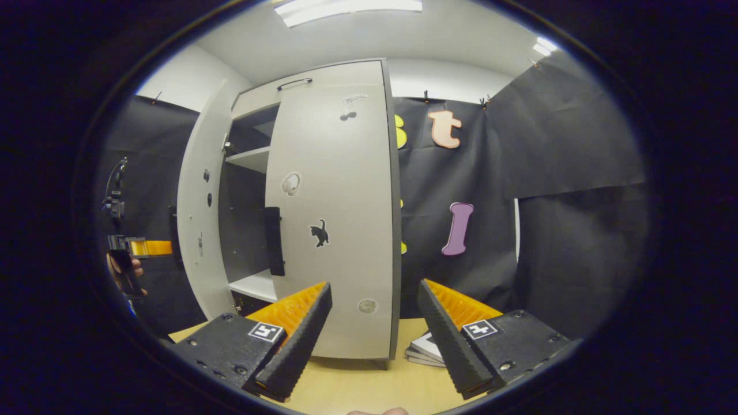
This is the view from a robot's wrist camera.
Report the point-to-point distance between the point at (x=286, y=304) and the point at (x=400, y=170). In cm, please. 83.1 cm
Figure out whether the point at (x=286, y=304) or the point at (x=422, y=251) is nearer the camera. the point at (x=286, y=304)
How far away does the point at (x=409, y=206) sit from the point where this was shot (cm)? 84.9 cm
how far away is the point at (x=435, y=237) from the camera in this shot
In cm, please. 83.2 cm
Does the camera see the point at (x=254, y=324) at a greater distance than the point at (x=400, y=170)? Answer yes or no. no
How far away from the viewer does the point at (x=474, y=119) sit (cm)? 83.7 cm
